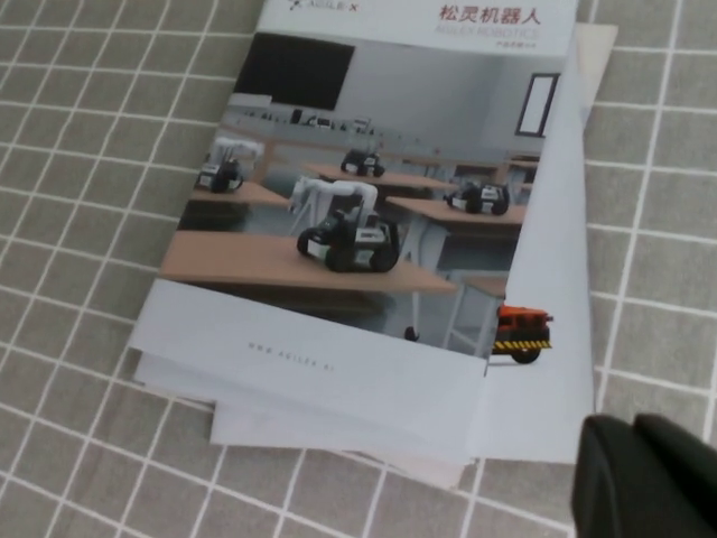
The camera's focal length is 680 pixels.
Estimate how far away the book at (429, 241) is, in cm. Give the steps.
Real size: about 25.7 cm
Edges: (172, 240), (584, 243)
Size in pixels = sqrt((584 - 172)^2 + (243 - 240)^2) = 412 px
Depth = focal length * real size / size in pixels = 680 * 25.7 / 412 = 42.4 cm
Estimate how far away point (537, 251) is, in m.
0.371
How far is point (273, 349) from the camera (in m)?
0.398
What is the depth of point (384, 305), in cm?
38.7
